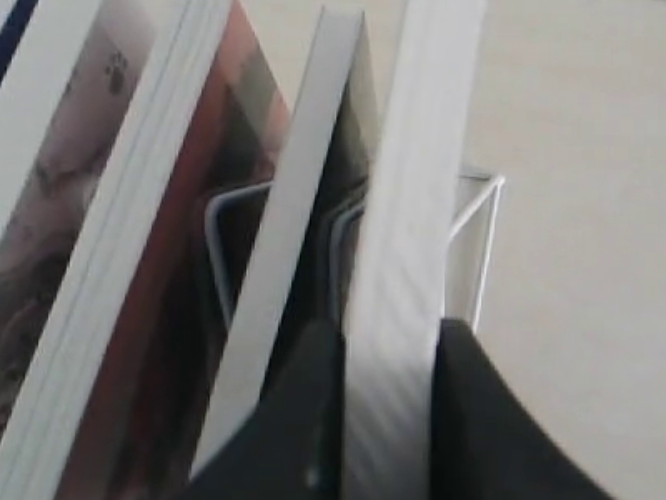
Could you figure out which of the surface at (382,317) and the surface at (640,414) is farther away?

surface at (640,414)

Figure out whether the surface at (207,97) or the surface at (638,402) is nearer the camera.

surface at (207,97)

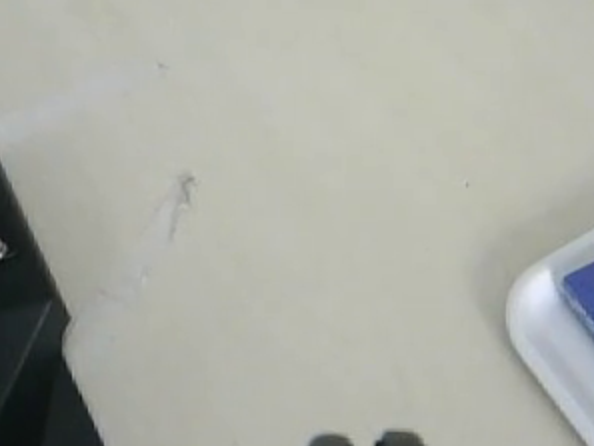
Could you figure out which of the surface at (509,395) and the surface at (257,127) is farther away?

surface at (257,127)

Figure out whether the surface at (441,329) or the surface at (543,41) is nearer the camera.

surface at (441,329)

